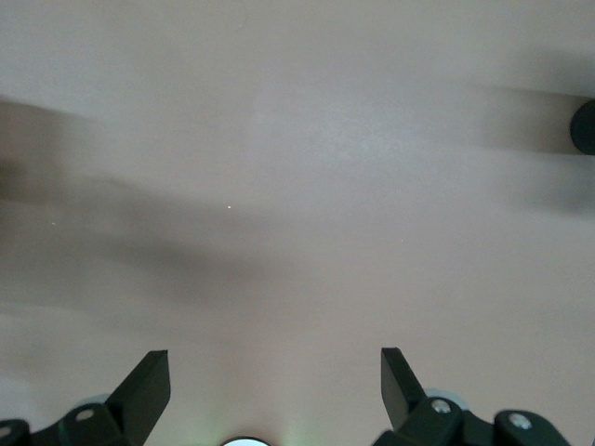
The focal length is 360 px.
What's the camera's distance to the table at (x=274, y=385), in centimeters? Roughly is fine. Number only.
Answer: 68
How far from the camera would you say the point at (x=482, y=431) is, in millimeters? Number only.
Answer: 101
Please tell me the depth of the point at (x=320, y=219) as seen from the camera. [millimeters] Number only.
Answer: 632
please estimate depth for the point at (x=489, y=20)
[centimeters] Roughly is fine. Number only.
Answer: 58
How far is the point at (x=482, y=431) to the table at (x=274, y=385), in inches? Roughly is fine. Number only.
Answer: 25
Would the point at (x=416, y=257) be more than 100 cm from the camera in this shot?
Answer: no
